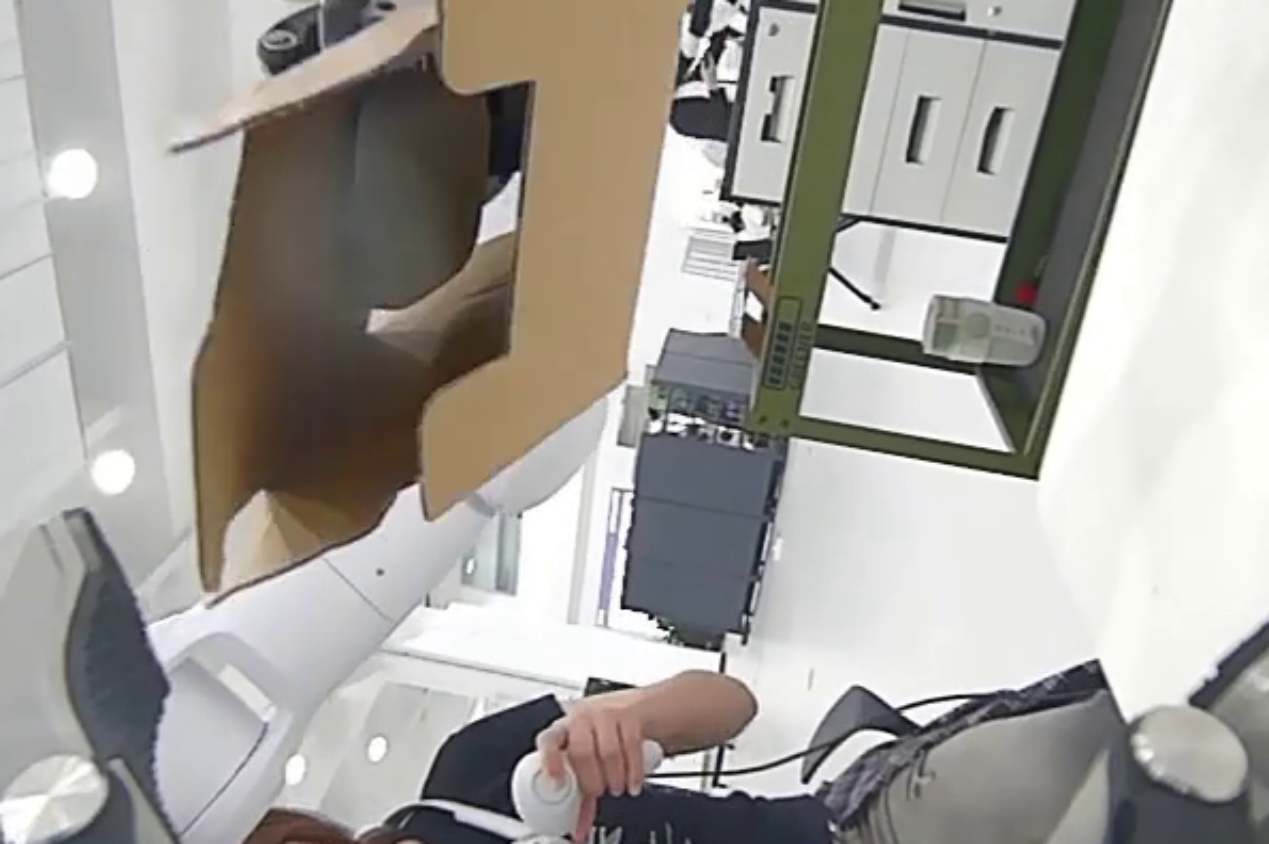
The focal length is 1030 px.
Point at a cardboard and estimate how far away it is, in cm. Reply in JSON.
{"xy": [329, 399], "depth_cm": 20.1}
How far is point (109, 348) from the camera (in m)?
4.969
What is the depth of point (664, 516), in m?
5.844
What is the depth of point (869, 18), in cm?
96.2
